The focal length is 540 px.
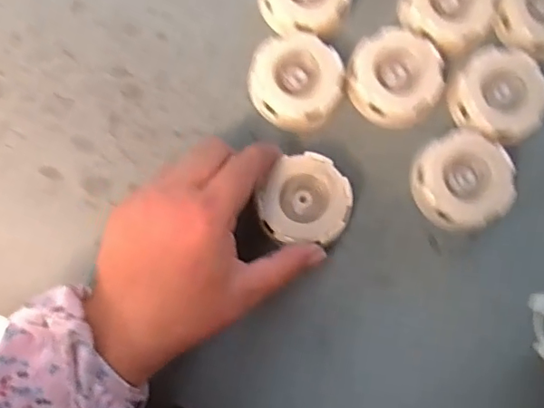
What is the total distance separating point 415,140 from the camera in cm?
36.7

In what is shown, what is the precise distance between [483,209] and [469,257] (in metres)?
0.034

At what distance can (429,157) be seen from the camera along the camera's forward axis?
34.9 cm

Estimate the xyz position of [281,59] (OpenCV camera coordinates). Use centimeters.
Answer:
(0.6, -9.6, 35.6)

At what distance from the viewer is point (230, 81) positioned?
377 mm

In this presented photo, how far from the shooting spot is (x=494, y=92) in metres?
0.365

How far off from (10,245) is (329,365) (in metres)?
0.221

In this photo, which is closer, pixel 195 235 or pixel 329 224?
pixel 195 235

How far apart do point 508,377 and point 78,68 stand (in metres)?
0.351

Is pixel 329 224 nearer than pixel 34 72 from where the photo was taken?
Yes

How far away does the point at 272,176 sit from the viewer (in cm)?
34.0

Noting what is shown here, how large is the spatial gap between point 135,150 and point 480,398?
0.898ft

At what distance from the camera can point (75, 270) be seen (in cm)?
34.5

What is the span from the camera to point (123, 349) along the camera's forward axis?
27.6 centimetres

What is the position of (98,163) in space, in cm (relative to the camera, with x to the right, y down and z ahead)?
(-11.7, -2.7, 35.9)

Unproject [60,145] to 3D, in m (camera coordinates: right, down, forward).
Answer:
(-0.144, -0.040, 0.364)

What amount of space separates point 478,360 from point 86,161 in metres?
0.284

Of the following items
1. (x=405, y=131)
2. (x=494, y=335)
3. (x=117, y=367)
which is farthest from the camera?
(x=405, y=131)

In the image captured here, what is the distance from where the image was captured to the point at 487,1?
370 millimetres

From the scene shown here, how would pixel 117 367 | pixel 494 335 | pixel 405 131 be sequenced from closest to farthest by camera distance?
pixel 117 367 → pixel 494 335 → pixel 405 131

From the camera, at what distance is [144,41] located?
38.2cm

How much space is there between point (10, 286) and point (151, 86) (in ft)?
0.533

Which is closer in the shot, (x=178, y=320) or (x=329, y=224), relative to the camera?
(x=178, y=320)
